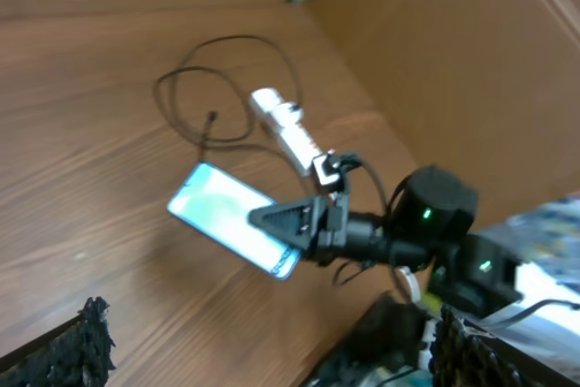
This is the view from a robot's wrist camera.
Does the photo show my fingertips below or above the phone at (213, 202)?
The fingertips appear below the phone at (213, 202) in the photo.
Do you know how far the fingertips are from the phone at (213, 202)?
35.3 centimetres in a straight line.
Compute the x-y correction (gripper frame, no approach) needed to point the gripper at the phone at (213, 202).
Move 7.5 centimetres to the left and 12.5 centimetres down.
